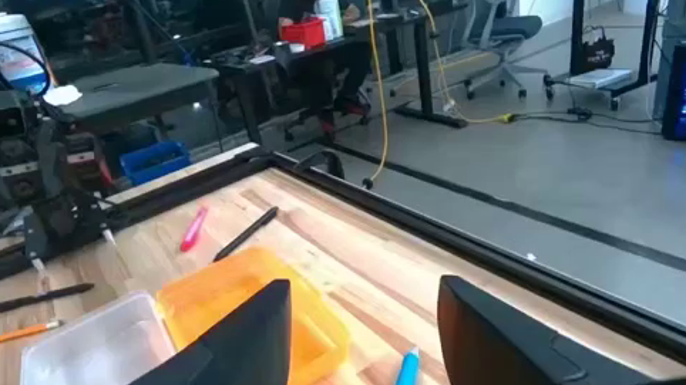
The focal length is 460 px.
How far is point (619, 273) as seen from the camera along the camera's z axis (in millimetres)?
1729

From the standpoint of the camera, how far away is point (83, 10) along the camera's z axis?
1.087 metres

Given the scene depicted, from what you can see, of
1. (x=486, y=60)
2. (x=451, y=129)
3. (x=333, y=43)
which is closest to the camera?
(x=333, y=43)

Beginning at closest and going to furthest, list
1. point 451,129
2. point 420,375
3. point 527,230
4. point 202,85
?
point 420,375, point 202,85, point 527,230, point 451,129

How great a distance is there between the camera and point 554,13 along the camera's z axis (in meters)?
4.750

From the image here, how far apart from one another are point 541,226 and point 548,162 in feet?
2.317

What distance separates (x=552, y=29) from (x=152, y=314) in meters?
5.264

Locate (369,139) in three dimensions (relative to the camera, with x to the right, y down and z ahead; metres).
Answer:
(0.190, -0.387, 3.472)

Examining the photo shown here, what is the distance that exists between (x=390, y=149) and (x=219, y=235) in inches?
104.34

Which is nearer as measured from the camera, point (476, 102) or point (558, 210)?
point (558, 210)

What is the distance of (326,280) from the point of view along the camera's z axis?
0.515m

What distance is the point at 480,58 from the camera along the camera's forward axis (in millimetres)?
4311

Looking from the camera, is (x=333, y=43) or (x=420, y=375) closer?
(x=420, y=375)

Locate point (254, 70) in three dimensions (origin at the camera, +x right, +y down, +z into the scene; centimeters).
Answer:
(-47.1, -64.1, 243.5)

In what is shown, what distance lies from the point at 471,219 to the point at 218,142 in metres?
2.256

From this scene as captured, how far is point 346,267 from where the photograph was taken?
1.734 feet

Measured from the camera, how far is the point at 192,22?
3701mm

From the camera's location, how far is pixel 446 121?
3.497 m

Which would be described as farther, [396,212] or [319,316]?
[396,212]

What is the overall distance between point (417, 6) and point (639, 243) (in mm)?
2359

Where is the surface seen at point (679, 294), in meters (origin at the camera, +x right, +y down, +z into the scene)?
(1.130, 0.347, 1.580)

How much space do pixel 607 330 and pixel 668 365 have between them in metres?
0.049

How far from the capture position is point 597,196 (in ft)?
7.339
